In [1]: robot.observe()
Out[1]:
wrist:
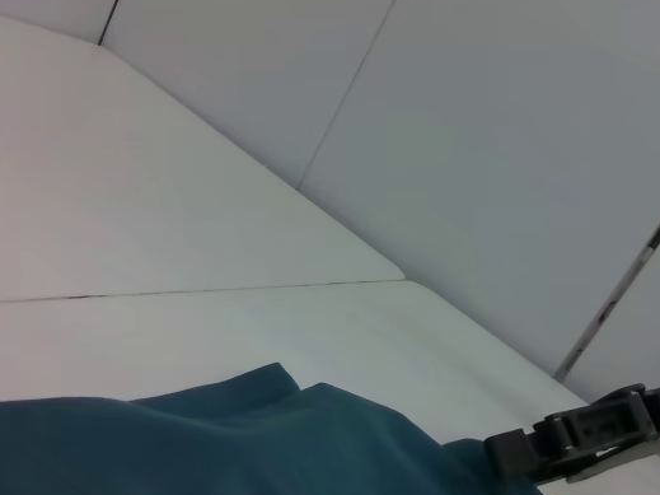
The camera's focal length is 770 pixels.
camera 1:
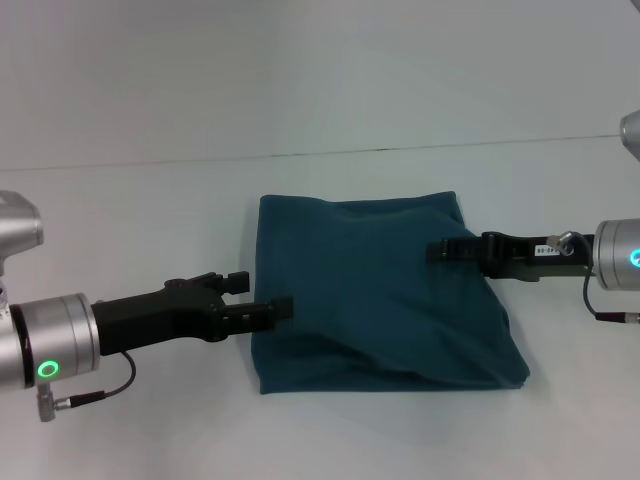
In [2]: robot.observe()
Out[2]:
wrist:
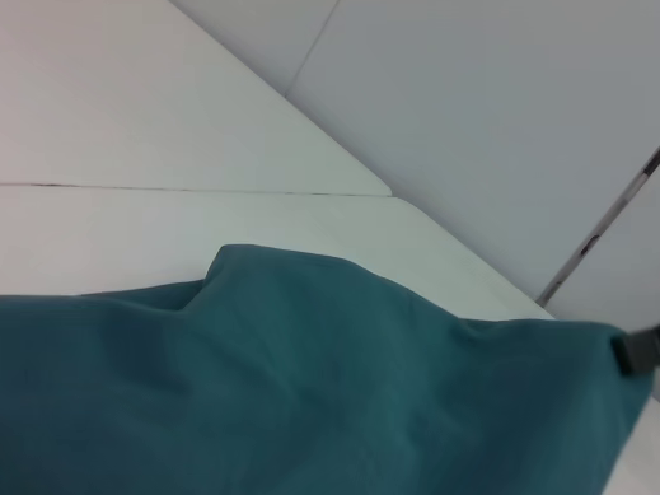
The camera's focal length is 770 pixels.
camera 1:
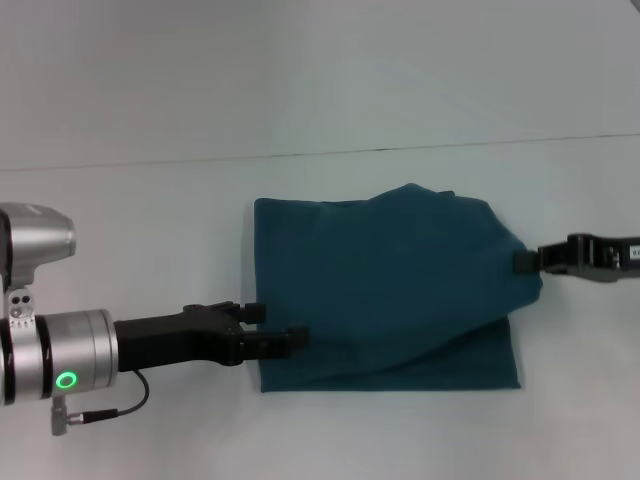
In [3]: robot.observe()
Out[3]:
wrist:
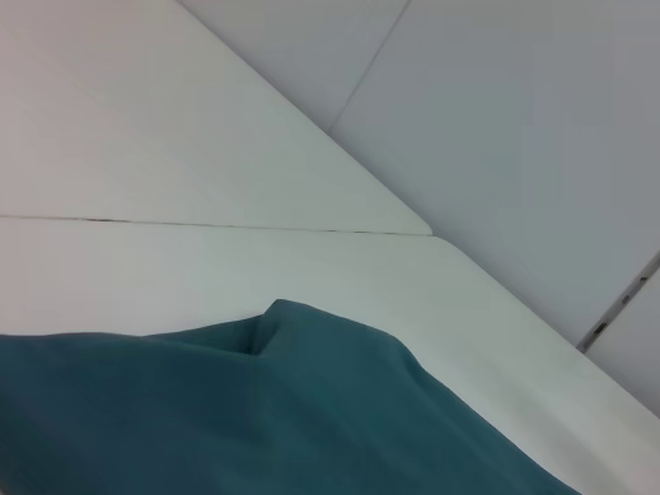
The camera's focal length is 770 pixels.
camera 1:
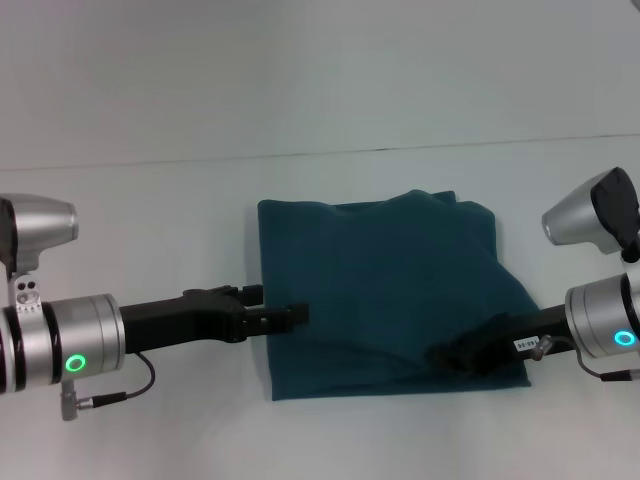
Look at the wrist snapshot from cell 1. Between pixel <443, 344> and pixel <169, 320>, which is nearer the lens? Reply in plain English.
Comparing pixel <169, 320> with pixel <443, 344>, the nearer to the camera is pixel <169, 320>.
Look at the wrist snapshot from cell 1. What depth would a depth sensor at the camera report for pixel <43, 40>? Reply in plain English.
As far as I can tell, pixel <43, 40> is 96.9 cm from the camera.
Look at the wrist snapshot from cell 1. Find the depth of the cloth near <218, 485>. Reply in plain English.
Seen from the camera, the cloth near <218, 485> lies at a depth of 35.7 cm.
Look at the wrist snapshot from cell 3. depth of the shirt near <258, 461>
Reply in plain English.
The shirt near <258, 461> is at a depth of 32.4 cm.
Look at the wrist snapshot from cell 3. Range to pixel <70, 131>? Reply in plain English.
As far as I can tell, pixel <70, 131> is 52.4 cm from the camera.
